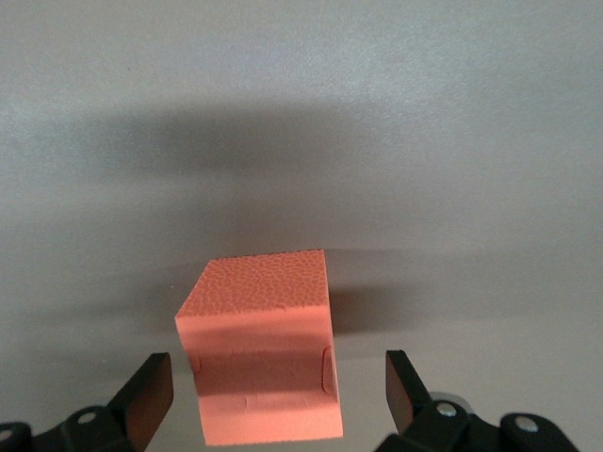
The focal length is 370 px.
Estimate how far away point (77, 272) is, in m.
0.186
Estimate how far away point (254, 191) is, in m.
0.174
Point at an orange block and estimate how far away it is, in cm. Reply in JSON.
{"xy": [254, 317], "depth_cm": 13.2}
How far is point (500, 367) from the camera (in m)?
0.198
